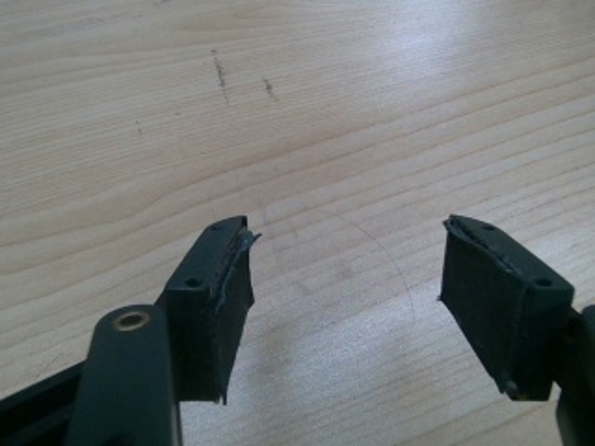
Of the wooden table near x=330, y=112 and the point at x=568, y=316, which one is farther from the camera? I'd go with the wooden table near x=330, y=112.
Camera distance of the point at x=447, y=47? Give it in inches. The depth is 8.1 in.
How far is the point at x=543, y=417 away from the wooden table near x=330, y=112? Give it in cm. Just about 14.1 cm.
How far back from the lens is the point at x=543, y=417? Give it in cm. Looks like 11.8 cm.
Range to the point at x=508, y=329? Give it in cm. It's about 7.4 cm away.
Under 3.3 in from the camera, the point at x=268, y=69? no
